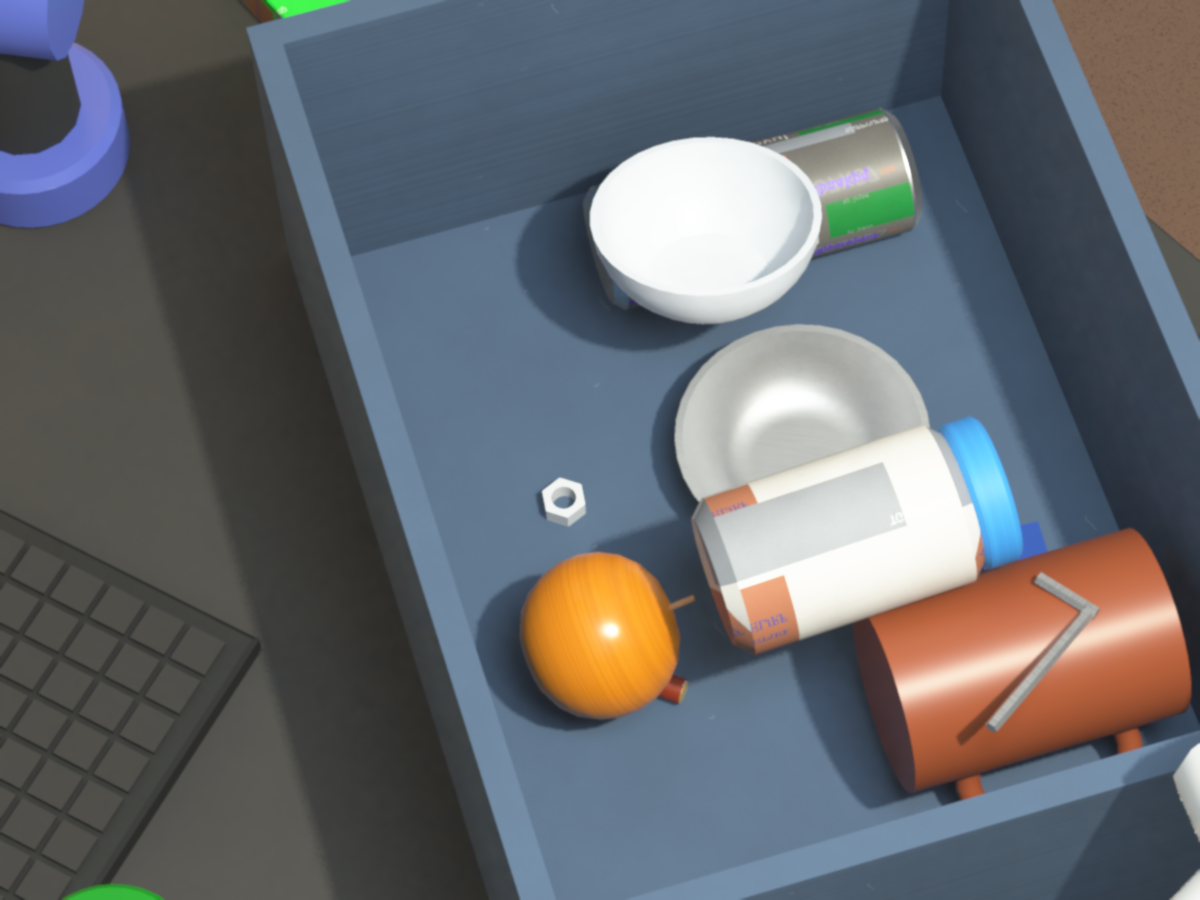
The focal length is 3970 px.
### Q: distance between the nut near [560, 491] and the mug near [999, 639]?
0.22 m

### Could you tell me how far apart the surface at [968, 411] and the jar near [856, 533] really are?
0.19 m

### Measure the hex key near [1052, 651] to the surface at [901, 177], straight line.
0.25 m

### The nut near [560, 491] is how far from the camera?
1.62 m

### How far is it from the surface at [945, 504] over to the surface at [405, 292]?
0.31 m

### What's the distance to the jar near [856, 533] from the camera position?
1.46 m

### At what distance from the camera does the hex key near [1052, 651] appear?
1.47 m

